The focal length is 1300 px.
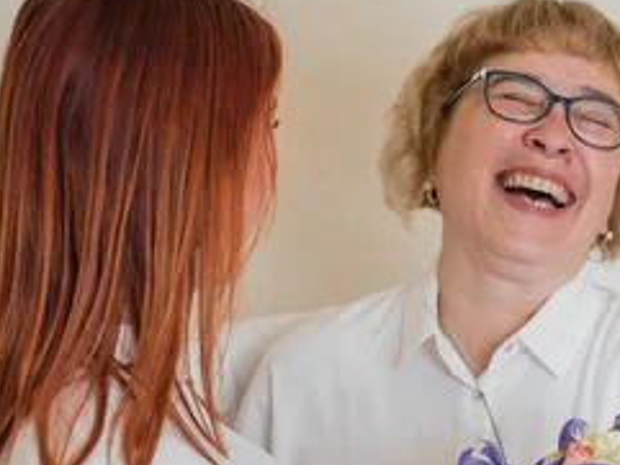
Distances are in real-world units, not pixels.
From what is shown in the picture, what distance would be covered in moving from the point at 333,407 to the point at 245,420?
15 cm

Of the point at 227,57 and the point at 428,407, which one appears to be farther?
the point at 428,407

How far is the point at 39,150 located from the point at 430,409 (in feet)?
2.19

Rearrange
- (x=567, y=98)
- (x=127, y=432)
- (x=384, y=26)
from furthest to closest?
(x=384, y=26)
(x=567, y=98)
(x=127, y=432)

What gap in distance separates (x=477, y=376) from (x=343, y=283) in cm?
59

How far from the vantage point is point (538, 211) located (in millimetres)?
1537

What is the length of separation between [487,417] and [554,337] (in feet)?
0.43

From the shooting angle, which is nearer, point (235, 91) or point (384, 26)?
point (235, 91)

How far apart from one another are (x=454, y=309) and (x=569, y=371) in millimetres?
182

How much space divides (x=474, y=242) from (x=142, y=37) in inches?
23.1

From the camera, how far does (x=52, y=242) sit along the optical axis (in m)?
1.12

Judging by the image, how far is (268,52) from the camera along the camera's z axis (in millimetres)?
1223

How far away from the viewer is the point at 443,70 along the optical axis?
5.61ft

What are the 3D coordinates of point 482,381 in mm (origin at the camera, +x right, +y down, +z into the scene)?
(210, 182, 1564)

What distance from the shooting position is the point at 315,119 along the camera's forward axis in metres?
2.15

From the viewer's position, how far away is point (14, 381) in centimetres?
113

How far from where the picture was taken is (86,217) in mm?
1122

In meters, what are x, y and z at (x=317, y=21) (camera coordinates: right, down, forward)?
(0.01, -0.34, 2.14)

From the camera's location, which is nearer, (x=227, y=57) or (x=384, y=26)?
(x=227, y=57)

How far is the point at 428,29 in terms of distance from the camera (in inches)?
83.7

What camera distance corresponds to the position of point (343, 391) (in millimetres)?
1669

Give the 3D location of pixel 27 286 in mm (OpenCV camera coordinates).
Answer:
(-238, 47, 1138)

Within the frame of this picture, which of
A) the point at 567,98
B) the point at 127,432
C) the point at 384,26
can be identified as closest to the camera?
the point at 127,432
